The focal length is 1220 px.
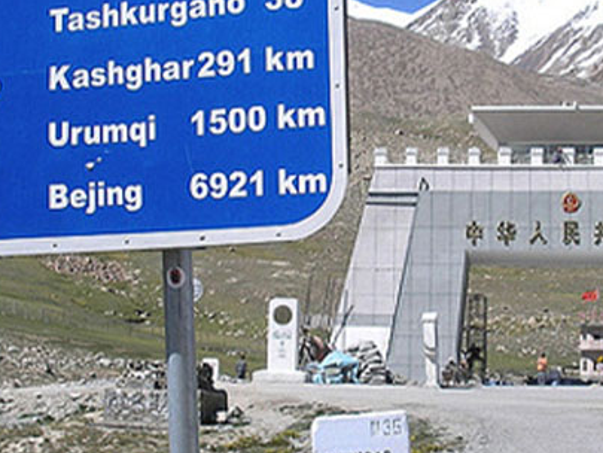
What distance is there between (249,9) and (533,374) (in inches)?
1505

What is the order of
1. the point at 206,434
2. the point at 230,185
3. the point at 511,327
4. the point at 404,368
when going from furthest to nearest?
the point at 511,327
the point at 404,368
the point at 206,434
the point at 230,185

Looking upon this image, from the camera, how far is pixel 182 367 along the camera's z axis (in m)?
4.45

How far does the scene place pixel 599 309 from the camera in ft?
193

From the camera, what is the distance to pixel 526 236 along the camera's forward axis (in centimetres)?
3154

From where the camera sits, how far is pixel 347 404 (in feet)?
75.5

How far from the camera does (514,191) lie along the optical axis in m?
31.7

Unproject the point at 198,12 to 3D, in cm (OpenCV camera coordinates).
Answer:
(-38, -79, 457)

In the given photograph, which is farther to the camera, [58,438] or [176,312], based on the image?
[58,438]

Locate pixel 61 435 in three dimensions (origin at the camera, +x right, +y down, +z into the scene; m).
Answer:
(-4.14, 3.63, 21.62)

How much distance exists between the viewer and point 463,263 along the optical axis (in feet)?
104

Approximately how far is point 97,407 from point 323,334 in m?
15.1

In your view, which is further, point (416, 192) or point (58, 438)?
point (416, 192)

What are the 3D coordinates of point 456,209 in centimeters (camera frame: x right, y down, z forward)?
(407, -45, 3197)

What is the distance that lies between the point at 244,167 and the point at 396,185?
28.5 m

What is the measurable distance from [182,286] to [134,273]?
63.3 m

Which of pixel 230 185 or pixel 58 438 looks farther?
pixel 58 438

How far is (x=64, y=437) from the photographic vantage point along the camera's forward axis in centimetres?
2139

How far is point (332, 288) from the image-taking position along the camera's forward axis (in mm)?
62105

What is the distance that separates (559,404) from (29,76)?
19.9m

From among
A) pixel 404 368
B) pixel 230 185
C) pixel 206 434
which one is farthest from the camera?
pixel 404 368

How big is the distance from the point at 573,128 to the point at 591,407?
1456 centimetres

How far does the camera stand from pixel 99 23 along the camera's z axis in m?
4.69
